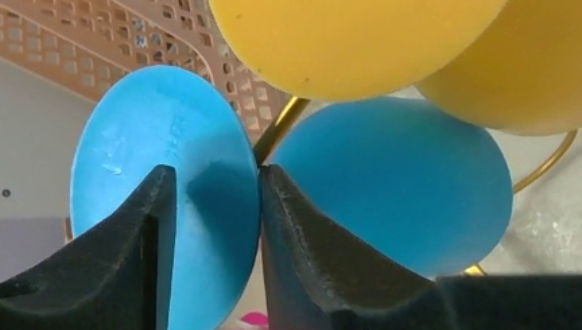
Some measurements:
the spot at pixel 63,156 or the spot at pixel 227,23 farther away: the spot at pixel 63,156
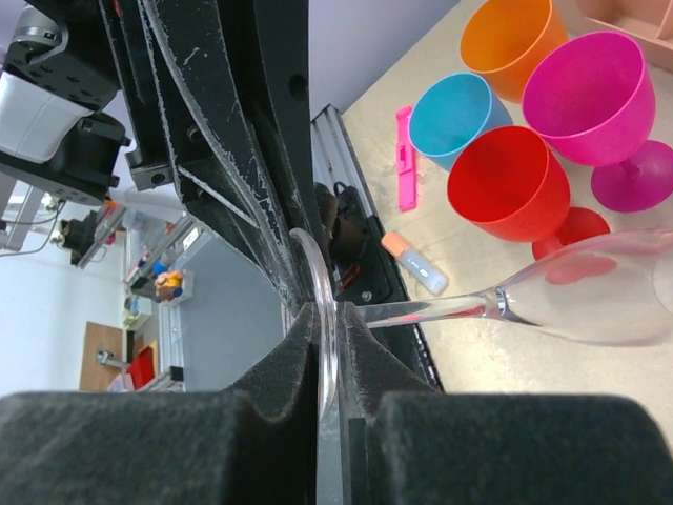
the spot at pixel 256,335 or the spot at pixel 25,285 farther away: the spot at pixel 25,285
